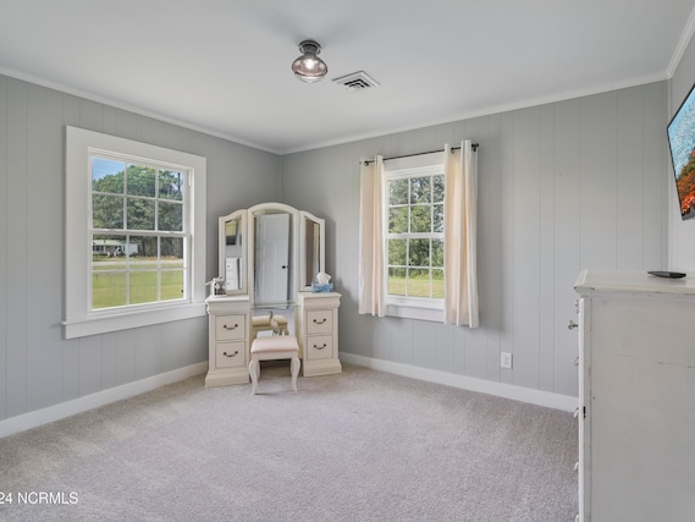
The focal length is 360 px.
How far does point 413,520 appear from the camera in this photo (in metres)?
1.69

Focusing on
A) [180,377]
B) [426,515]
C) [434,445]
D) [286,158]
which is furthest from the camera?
[286,158]

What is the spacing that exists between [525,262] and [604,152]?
38.4 inches

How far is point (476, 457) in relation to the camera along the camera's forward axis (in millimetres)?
2185

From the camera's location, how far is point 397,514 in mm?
1734

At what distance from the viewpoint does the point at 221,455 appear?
2.26 meters

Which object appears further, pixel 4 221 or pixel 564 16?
pixel 4 221

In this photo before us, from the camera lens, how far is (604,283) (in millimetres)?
1158

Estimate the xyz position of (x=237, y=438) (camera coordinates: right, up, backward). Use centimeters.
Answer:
(-73, -118, -247)

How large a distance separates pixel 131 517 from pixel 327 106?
3002 millimetres

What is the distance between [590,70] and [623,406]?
232 cm

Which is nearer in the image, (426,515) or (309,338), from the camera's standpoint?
(426,515)

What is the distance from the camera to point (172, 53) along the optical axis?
2.28 meters

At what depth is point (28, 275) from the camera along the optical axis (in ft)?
8.67

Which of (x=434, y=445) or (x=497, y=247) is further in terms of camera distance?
(x=497, y=247)

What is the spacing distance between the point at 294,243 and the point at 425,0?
2.70m

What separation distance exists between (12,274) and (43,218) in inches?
17.1

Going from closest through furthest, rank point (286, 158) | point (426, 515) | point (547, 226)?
point (426, 515), point (547, 226), point (286, 158)

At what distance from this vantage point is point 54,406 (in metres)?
2.76

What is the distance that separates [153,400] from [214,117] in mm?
2541

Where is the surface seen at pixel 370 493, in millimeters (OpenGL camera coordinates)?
(124, -1205, -1890)

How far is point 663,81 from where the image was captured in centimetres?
242

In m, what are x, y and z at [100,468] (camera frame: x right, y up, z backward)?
(-1.41, -1.19, -2.13)
